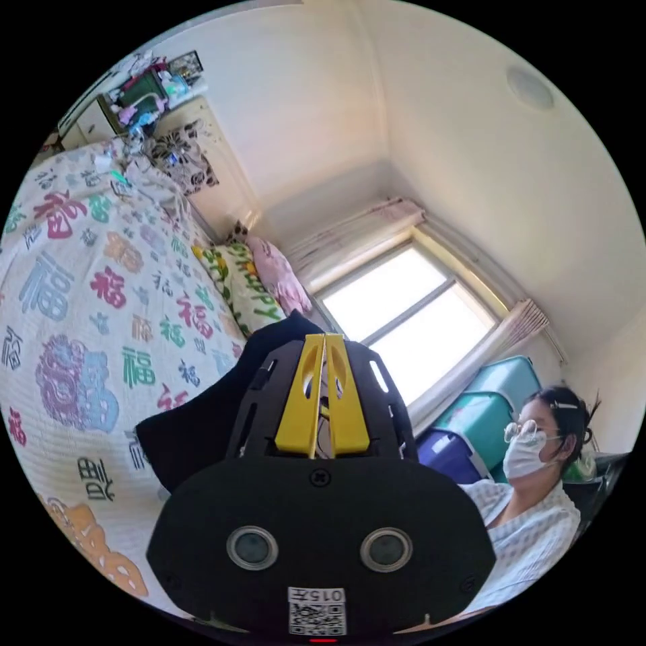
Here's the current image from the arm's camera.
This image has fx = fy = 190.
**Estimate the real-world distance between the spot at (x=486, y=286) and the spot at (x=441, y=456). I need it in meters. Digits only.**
1.7

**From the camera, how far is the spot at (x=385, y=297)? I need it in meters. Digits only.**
1.9

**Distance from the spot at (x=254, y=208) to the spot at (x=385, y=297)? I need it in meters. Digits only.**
1.7

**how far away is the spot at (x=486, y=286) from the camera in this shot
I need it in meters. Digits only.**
1.5

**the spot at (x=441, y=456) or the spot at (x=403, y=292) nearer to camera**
spot at (x=441, y=456)

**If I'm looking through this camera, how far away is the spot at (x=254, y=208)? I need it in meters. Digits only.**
1.6

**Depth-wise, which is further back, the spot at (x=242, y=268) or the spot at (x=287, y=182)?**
spot at (x=287, y=182)

